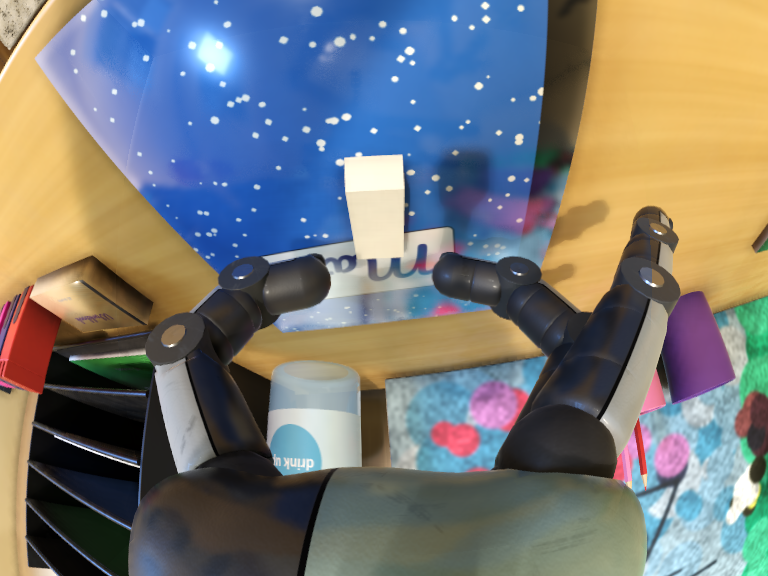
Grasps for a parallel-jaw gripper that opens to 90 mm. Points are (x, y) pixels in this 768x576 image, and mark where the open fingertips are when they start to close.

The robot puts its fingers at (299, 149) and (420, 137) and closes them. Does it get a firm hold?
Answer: No

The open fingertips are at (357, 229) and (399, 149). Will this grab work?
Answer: No

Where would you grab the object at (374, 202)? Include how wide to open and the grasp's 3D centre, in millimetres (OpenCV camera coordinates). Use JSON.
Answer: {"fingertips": [[326, 211], [427, 207]], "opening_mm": 44, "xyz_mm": [-3, -34, 144]}

